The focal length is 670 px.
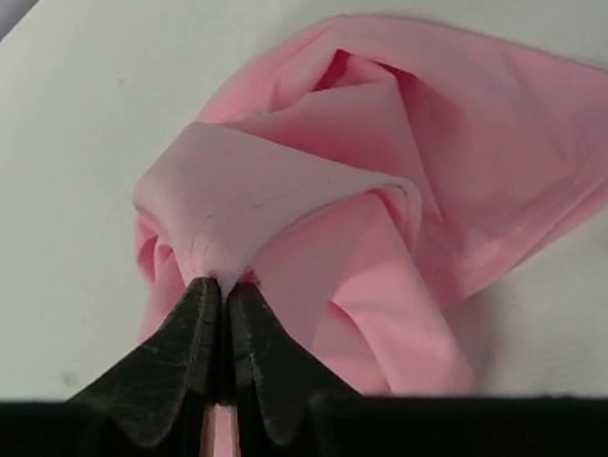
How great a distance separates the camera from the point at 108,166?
17.90 inches

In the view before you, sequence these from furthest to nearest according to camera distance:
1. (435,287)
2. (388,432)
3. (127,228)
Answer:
(127,228), (435,287), (388,432)

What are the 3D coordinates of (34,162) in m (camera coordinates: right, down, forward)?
(-0.207, -0.050, 0.488)

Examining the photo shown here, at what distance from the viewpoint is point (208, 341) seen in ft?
0.36

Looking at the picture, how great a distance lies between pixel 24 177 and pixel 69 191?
5.0cm

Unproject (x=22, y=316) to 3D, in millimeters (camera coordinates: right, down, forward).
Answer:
(-231, 72, 525)

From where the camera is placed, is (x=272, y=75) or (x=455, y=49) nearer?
(x=455, y=49)

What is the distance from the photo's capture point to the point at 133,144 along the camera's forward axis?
441 mm

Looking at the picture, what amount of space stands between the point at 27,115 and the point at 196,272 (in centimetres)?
39.7

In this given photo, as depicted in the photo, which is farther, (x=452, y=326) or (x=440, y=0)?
(x=452, y=326)

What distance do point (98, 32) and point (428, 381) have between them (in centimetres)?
30.7

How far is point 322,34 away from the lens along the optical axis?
13.91 inches

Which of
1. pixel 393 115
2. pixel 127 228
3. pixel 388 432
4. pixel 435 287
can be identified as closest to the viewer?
pixel 388 432

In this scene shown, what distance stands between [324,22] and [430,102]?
0.08 m

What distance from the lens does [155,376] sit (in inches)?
3.43

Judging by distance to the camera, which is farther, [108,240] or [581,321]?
[108,240]

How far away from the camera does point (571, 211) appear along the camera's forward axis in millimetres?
325

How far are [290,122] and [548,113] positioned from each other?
0.12 metres

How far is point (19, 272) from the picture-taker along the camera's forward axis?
1.699 feet

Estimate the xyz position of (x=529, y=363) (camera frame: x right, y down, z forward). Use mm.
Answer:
(112, 67, 351)

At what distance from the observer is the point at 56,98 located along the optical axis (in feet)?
1.53

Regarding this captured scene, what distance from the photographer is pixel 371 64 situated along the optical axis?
33.4 cm

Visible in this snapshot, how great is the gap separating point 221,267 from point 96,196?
0.35 m
